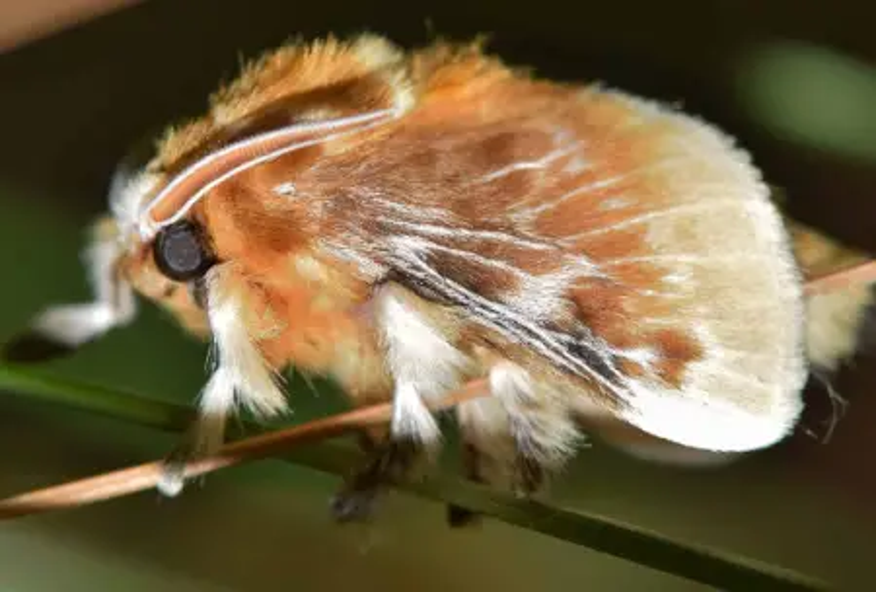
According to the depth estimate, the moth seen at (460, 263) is 0.04 metres from the camera.
